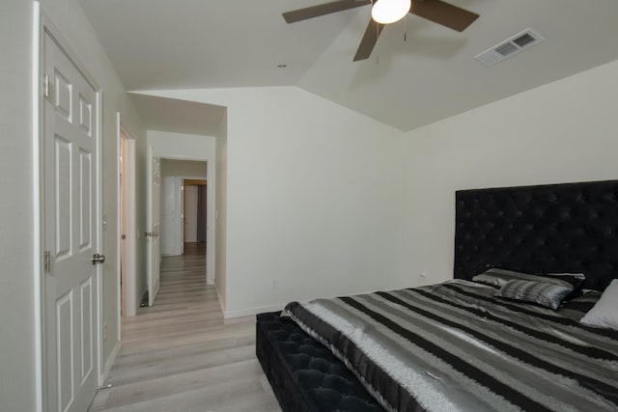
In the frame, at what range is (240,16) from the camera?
6.37ft

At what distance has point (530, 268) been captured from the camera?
2506mm

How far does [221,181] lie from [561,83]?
12.0 ft

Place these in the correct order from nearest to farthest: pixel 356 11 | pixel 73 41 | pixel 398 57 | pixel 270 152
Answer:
1. pixel 73 41
2. pixel 356 11
3. pixel 398 57
4. pixel 270 152

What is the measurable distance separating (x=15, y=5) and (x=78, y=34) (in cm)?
73

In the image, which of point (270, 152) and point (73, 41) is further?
point (270, 152)

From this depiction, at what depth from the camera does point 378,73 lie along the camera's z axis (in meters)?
2.84

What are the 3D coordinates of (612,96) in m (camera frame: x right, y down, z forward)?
(2.27, -0.81, 2.08)

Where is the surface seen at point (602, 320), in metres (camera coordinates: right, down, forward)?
(1.76, 0.69, 1.67)

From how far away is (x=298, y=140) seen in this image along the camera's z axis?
3551mm

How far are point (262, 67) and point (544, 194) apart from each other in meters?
2.84

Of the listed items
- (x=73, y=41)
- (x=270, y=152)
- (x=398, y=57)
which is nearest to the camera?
(x=73, y=41)

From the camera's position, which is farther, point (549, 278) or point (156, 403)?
point (549, 278)

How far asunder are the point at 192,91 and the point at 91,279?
217cm

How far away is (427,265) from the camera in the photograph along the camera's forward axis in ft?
12.2

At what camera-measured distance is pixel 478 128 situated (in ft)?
10.0

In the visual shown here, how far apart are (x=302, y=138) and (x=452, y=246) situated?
2.28 m

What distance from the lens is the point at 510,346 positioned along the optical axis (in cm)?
144

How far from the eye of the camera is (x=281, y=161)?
3469mm

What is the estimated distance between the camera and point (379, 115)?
3.76 m

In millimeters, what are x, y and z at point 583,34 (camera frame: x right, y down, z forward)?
(1872, -1171, 1903)

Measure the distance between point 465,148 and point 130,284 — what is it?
4.18m

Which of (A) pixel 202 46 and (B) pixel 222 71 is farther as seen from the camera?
(B) pixel 222 71
